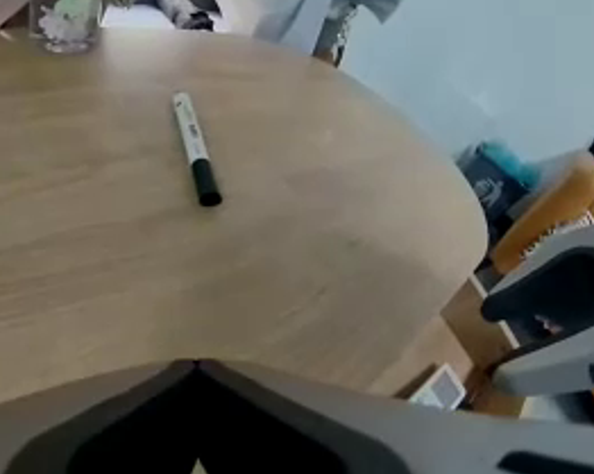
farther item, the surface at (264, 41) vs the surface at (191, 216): The surface at (264, 41).
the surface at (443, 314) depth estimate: 47 cm.
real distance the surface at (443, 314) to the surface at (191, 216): 38 cm.
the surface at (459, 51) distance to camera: 129 cm.
